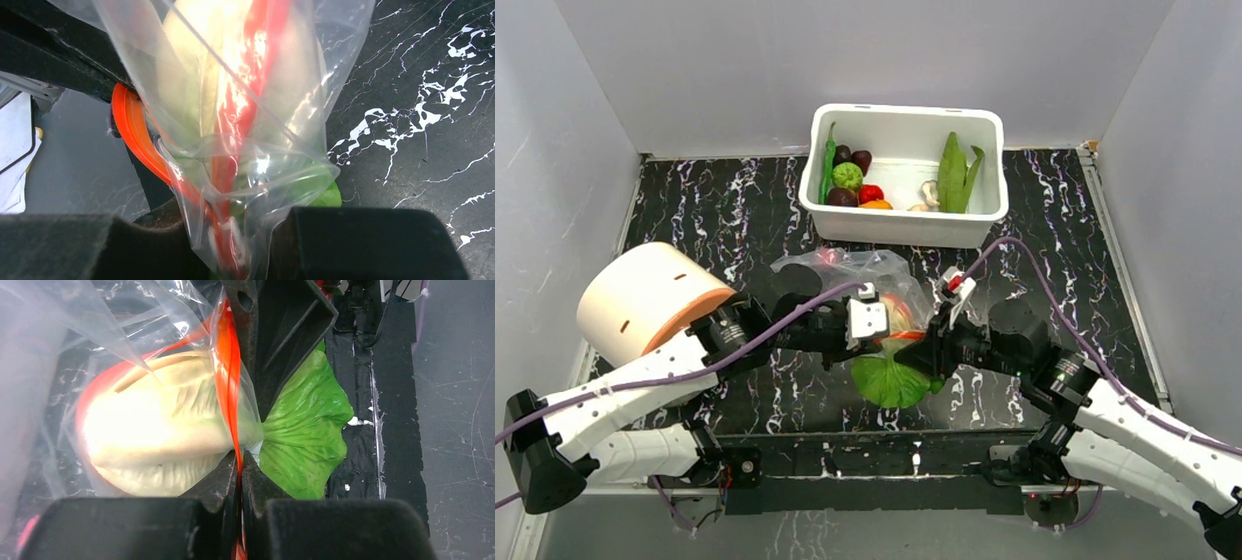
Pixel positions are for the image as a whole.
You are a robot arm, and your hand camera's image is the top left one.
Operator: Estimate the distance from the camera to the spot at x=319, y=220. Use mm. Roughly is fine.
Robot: It's roughly 34 millimeters from the lens.
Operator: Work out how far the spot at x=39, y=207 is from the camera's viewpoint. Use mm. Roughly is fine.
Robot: It's roughly 540 millimeters from the lens.
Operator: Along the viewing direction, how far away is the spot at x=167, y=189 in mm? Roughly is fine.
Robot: The camera is 399 millimeters from the spot at x=167, y=189.
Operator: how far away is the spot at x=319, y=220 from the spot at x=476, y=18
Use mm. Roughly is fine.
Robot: Roughly 380 millimeters.
